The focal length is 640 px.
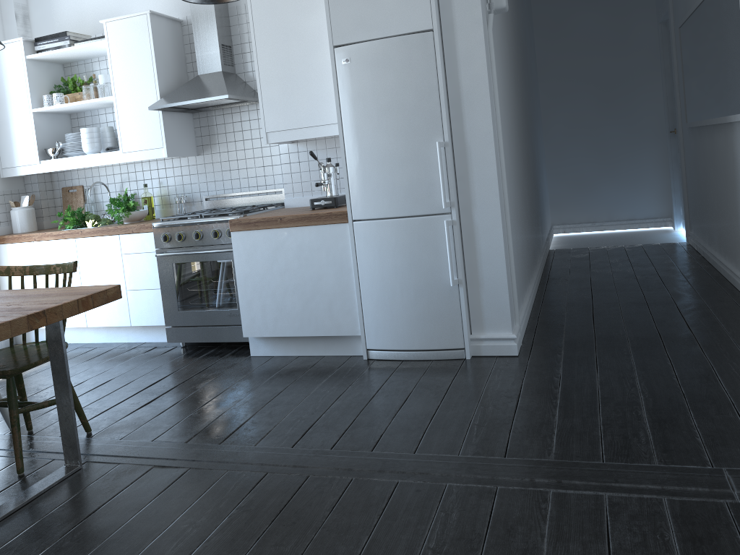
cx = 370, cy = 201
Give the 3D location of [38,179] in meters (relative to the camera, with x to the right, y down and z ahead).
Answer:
(-2.74, -0.18, 5.25)

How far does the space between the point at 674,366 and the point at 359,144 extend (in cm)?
197

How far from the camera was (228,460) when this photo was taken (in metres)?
2.56

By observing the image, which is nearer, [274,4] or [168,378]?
[168,378]

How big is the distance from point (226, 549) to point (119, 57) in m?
3.66

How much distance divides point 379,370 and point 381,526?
1501 mm

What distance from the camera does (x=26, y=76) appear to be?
489 cm

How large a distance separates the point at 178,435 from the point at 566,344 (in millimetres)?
2113

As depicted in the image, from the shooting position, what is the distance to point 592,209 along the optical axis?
7.87 metres

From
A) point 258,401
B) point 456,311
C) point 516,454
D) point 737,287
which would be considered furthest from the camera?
point 737,287

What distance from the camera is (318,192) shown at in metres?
4.46

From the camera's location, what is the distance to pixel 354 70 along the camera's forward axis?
3.56 m

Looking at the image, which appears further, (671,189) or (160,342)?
(671,189)

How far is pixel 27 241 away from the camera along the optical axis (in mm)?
4858

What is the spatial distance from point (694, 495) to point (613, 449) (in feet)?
1.22

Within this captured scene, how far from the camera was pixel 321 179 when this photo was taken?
13.3ft

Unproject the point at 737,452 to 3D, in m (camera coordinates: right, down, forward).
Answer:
(1.27, 0.87, 2.21)

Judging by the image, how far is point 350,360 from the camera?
146 inches

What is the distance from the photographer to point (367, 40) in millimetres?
3540

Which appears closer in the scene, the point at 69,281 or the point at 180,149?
the point at 69,281

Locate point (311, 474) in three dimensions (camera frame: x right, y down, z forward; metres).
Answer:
(-0.22, 1.02, 2.38)

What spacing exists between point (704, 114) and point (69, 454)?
4.88 m

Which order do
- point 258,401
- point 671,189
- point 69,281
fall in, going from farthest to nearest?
point 671,189, point 258,401, point 69,281
